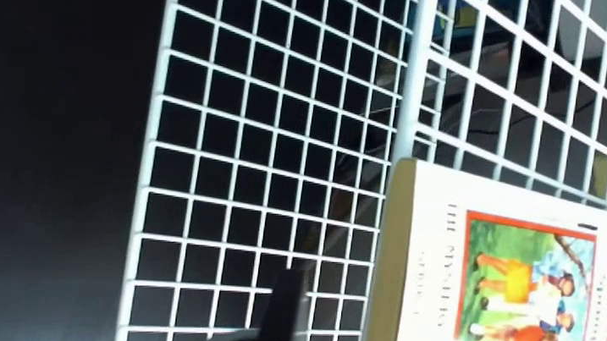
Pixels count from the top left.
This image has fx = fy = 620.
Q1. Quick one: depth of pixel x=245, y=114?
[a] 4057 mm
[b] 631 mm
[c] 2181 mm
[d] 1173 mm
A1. b

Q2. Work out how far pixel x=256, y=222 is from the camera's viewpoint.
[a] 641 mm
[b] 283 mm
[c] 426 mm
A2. a

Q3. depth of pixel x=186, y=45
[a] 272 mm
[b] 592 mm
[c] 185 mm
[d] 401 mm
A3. b

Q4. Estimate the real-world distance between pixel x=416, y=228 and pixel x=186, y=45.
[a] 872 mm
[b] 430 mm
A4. b

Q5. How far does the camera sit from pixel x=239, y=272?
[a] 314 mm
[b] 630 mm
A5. b

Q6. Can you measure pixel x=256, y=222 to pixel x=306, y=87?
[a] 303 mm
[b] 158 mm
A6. b

